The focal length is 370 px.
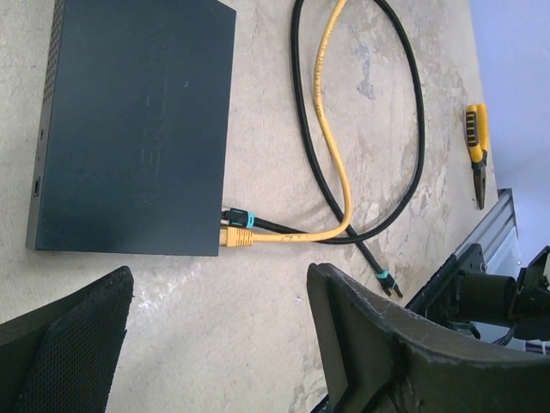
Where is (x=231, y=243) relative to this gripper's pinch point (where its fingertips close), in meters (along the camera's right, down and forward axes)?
(-0.009, -0.002, 0.092)

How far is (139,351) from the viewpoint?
0.210 metres

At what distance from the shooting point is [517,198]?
694mm

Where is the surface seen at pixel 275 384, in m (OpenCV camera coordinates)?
(0.000, 0.138, 0.286)

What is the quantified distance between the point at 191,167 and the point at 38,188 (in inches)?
3.12

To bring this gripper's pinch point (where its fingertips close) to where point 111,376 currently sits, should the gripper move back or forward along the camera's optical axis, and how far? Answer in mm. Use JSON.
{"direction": "back", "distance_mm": 31}

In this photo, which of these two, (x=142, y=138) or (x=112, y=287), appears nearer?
(x=112, y=287)

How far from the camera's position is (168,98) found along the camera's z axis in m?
0.201

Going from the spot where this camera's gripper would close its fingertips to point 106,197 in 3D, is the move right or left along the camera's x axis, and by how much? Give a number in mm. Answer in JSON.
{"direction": "left", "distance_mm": 63}

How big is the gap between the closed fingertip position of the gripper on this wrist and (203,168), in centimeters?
8.7

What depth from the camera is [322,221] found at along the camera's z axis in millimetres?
332

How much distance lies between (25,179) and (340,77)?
0.935 feet

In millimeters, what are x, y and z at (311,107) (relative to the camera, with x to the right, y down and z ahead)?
(31, -87, 327)

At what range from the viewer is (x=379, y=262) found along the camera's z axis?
1.301ft

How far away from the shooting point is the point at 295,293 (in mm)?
305

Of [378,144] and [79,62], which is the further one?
[378,144]

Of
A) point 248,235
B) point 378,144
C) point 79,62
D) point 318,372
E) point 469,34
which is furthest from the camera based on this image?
point 469,34

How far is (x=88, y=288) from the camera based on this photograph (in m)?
0.106

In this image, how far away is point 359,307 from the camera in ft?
0.325

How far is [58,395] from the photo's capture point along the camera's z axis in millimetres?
80

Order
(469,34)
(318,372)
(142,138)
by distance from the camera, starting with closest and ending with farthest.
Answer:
(142,138), (318,372), (469,34)

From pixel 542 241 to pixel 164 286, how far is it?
72.6cm

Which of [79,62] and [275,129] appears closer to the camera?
[79,62]

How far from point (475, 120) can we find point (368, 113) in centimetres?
26.9

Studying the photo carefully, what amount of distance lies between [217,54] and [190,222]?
0.345 ft

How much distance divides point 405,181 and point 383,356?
387 mm

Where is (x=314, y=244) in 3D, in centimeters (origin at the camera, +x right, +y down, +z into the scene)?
(3.3, 3.3, 32.3)
